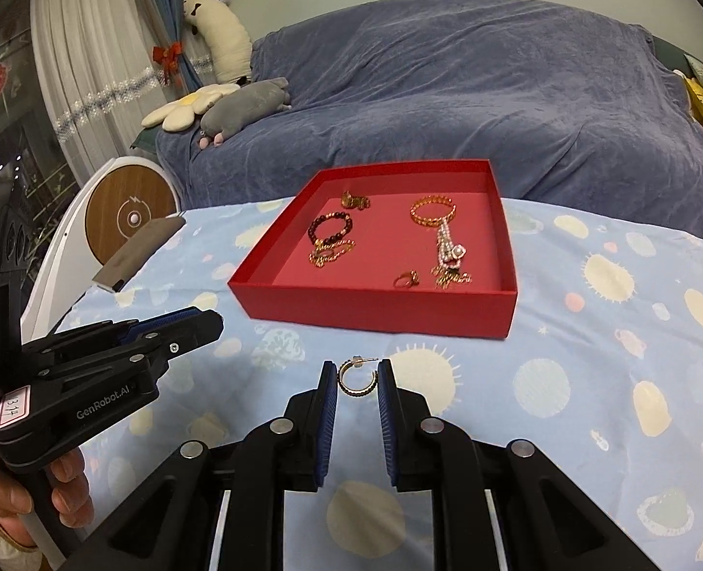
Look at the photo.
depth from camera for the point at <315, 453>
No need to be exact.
7 centimetres
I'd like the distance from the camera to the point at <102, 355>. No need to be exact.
9 centimetres
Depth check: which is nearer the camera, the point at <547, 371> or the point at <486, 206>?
the point at <547, 371>
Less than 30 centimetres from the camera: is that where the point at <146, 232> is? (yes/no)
no
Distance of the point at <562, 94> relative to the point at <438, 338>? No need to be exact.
103 centimetres
